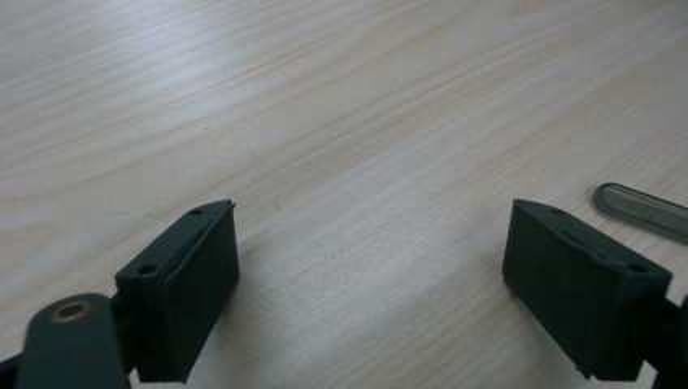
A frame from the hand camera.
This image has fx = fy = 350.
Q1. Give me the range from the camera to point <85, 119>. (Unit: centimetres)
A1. Approximately 13.4 centimetres.

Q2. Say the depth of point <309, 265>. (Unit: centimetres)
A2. 10.7 centimetres.

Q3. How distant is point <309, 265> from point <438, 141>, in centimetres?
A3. It comes to 6.6 centimetres.

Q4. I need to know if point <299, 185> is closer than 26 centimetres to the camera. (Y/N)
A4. Y

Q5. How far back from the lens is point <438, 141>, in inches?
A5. 5.1 inches.

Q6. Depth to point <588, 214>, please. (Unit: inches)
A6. About 4.6 inches.

